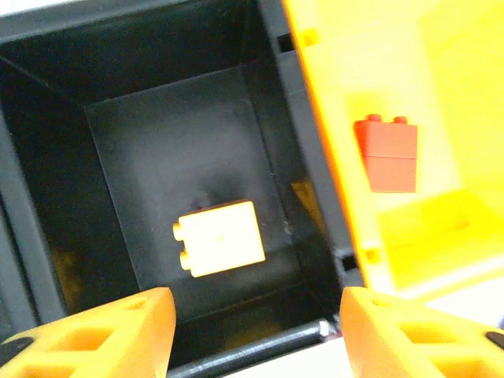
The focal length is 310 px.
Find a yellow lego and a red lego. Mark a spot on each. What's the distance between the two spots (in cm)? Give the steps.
Yellow lego: pixel (218, 238), depth ~ 15.8 cm
Red lego: pixel (387, 155), depth ~ 16.9 cm
Difference across the image ~ 10.1 cm
Depth difference = 16.9 - 15.8 = 1.1 cm
Total distance = sqrt(difference across the image**2 + depth difference**2) = sqrt(10.1**2 + 1.1**2) = 10.2 cm
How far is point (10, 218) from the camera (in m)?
0.11
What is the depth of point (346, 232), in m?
0.12
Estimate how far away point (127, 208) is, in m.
0.18
